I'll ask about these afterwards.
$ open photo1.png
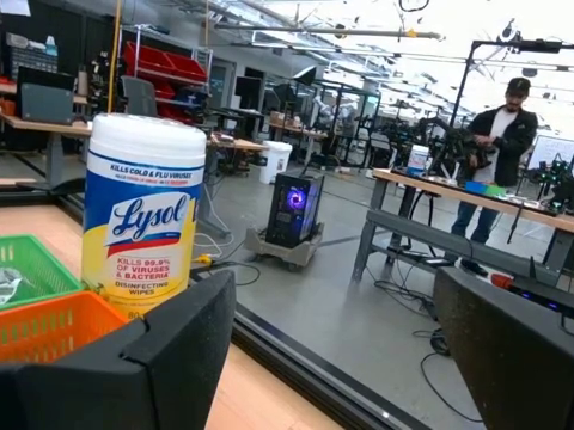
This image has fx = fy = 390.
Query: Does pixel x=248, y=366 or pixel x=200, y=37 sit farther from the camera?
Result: Pixel x=200, y=37
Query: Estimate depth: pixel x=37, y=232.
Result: ~60 centimetres
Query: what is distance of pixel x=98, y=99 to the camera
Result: ~363 centimetres
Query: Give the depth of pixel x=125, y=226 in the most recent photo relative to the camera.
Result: ~35 centimetres
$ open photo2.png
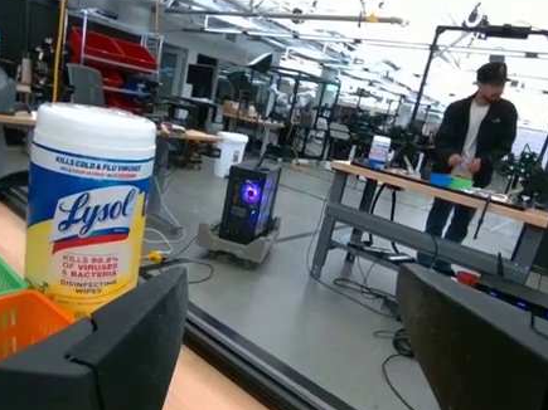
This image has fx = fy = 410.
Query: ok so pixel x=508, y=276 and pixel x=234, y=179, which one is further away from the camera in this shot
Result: Pixel x=234, y=179
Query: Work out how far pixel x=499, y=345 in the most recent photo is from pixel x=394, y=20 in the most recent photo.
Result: ~507 centimetres
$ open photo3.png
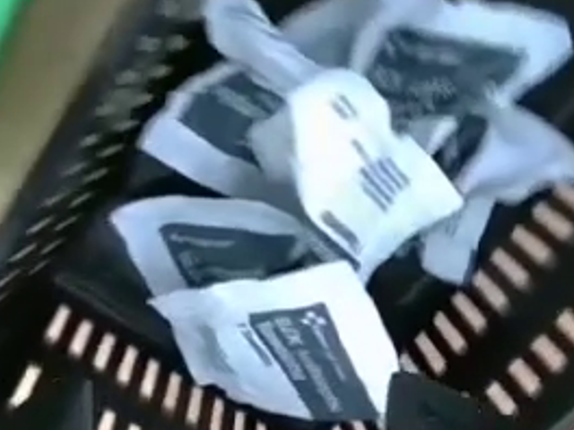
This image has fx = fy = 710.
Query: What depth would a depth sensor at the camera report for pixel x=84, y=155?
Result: ~13 centimetres
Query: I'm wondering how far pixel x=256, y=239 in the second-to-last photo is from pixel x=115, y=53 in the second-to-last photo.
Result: ~249 centimetres
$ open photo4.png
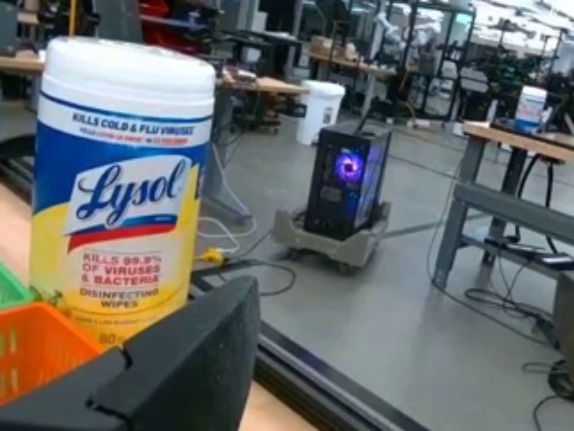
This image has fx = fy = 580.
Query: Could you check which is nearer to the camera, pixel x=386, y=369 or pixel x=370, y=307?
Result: Pixel x=386, y=369
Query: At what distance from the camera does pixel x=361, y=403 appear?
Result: ~40 centimetres
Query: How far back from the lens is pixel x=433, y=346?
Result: ~221 centimetres
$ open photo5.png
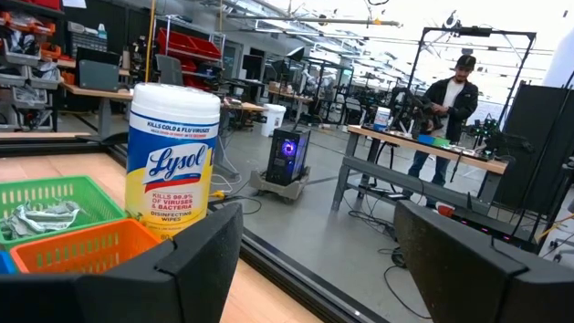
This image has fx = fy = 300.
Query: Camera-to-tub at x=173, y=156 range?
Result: ~34 centimetres
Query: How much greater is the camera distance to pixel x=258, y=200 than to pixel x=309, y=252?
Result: ~65 centimetres
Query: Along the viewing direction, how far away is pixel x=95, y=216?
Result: ~41 centimetres
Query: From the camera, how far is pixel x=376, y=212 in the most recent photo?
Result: ~293 centimetres
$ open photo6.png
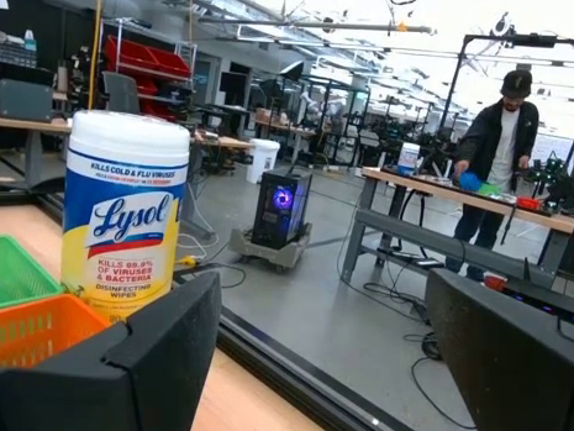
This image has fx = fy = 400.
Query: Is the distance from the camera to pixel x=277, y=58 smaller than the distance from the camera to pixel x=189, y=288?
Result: No
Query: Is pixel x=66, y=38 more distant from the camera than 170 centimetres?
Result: Yes
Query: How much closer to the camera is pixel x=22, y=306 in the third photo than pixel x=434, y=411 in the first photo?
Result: 146 centimetres
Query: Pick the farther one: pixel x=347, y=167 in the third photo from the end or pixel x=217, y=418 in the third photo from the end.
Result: Pixel x=347, y=167 in the third photo from the end
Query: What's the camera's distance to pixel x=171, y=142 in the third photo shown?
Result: ~16 centimetres
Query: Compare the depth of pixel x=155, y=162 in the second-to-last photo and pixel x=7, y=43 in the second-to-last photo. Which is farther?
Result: Pixel x=7, y=43 in the second-to-last photo
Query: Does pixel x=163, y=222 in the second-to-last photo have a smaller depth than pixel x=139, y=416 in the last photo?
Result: No
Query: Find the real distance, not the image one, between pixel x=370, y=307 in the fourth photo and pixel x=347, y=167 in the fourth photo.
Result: ~69 centimetres
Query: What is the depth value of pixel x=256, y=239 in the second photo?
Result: ~277 centimetres
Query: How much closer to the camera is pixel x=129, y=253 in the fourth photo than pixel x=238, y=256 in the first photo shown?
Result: 244 centimetres
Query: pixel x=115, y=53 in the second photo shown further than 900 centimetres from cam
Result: No
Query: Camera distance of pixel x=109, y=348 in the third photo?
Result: ~17 centimetres
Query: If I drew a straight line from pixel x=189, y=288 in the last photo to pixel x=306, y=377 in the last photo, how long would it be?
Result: ~32 centimetres
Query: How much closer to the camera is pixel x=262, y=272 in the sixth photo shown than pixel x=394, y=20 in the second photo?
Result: 186 centimetres
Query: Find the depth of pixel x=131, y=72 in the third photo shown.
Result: ~13 centimetres
